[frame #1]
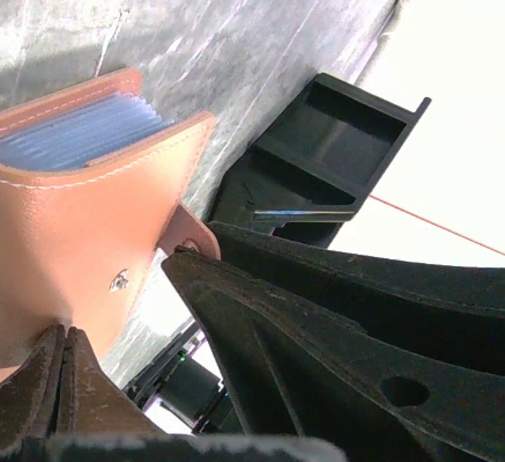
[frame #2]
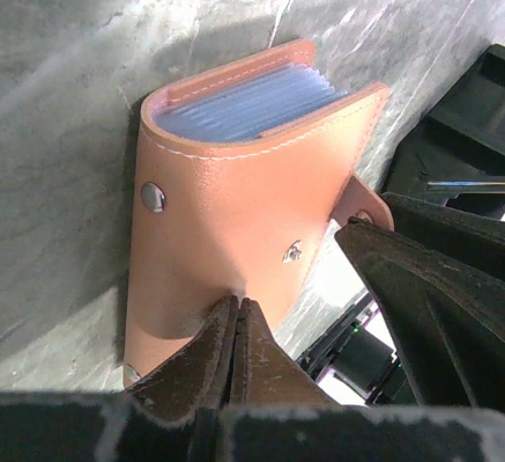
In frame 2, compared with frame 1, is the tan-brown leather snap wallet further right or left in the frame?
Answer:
Right.
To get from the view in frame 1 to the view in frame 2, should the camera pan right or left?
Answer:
Left.
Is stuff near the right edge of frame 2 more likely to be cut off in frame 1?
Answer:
No.
